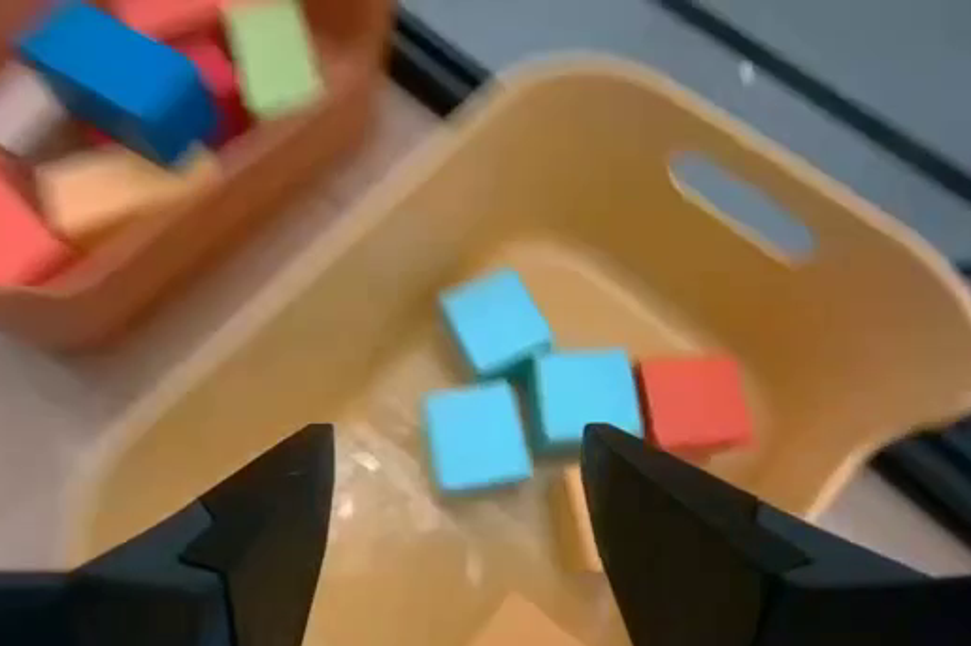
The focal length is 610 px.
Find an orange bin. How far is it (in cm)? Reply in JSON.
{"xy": [78, 170], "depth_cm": 22.4}
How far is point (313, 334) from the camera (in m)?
0.17
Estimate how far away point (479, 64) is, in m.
0.25
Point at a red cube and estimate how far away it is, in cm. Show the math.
Pixel: (692, 402)
Edge pixels: (685, 355), (708, 456)
Size in pixels = √((708 − 685)² + (456 − 355)²) = 104 px
Real size ≈ 3.2 cm
Distance from the camera = focal length × real size ÷ size in pixels = 610 × 3.2 ÷ 104 = 18.8 cm
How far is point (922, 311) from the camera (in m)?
0.15
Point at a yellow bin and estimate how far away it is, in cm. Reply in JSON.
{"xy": [851, 283], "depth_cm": 16.5}
